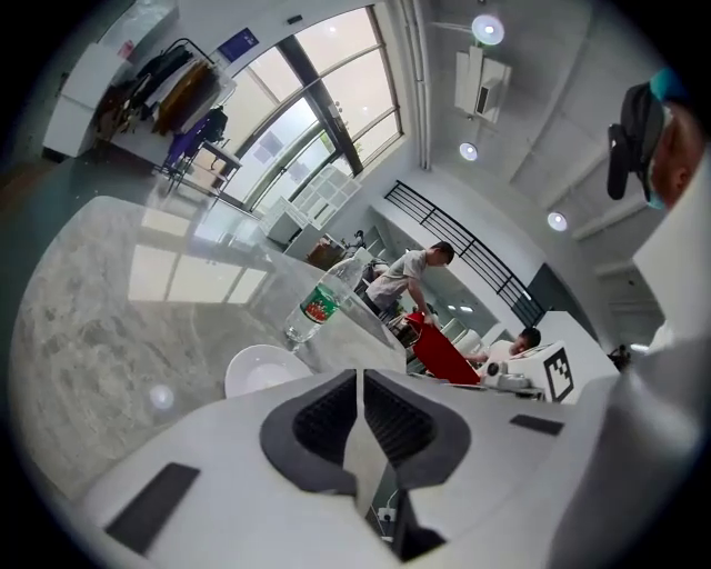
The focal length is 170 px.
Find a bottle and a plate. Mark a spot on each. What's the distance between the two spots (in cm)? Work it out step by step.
Bottle: pixel (337, 285), depth ≈ 30.7 cm
Plate: pixel (260, 366), depth ≈ 22.0 cm
Difference across the image ≈ 16.5 cm
Depth difference = 30.7 - 22.0 = 8.7 cm
Straight-line distance = sqrt(difference across the image^2 + depth difference^2) = sqrt(16.5^2 + 8.7^2) = 18.7 cm
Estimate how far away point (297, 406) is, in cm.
6.0
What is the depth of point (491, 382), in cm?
15.2
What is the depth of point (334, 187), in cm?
284.8
